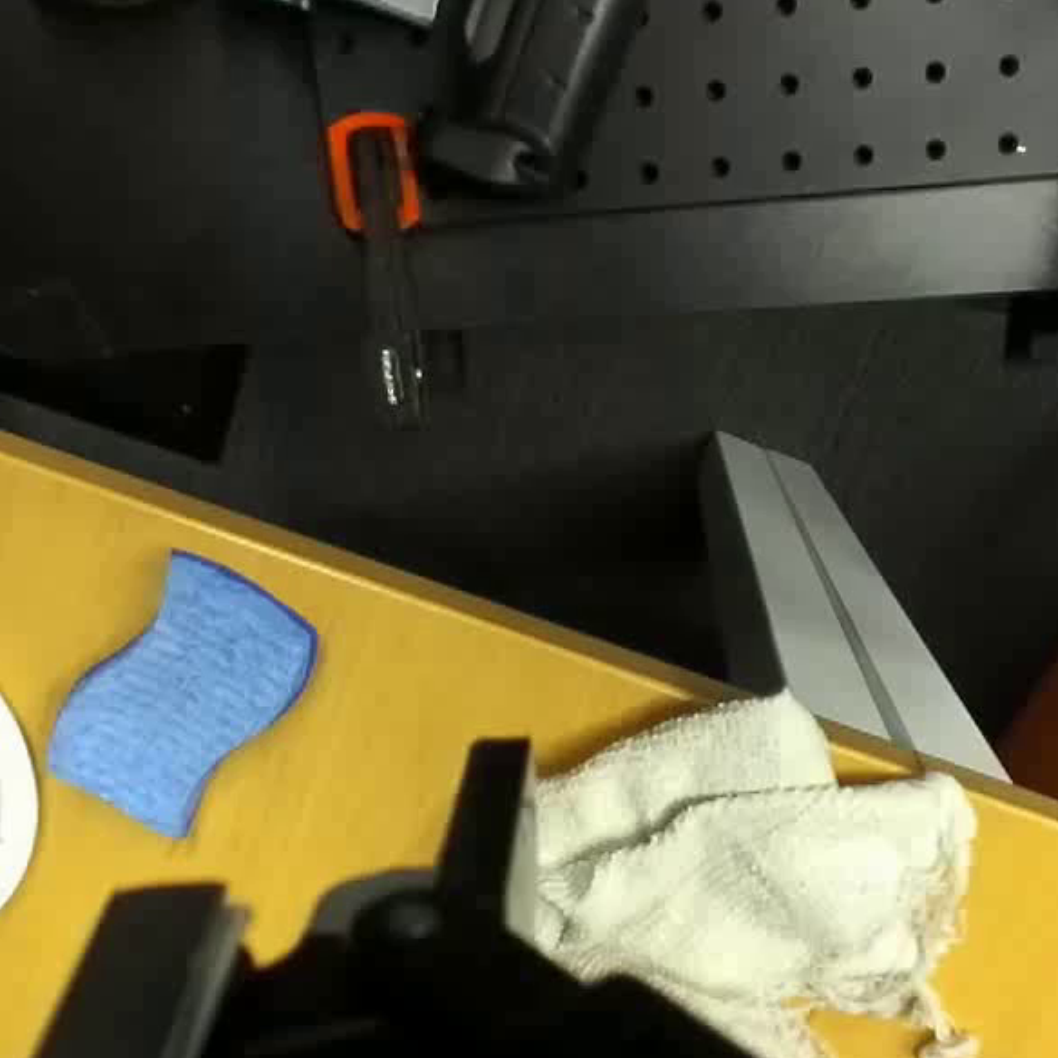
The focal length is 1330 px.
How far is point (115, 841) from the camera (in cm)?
56.9
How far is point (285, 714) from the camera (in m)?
0.552
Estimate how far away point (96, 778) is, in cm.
54.4
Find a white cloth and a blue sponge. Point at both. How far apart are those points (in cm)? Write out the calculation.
White cloth: at (758, 866), depth ≈ 54.0 cm
Blue sponge: at (189, 692), depth ≈ 53.6 cm
Offset across the image ≈ 24.0 cm
Depth offset = 54.0 - 53.6 = 0.4 cm
Straight-line distance = √(offset across the image² + depth offset²) = √(24.0² + 0.4²) = 24.0 cm
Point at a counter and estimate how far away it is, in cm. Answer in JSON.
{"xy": [375, 721], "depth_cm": 55.4}
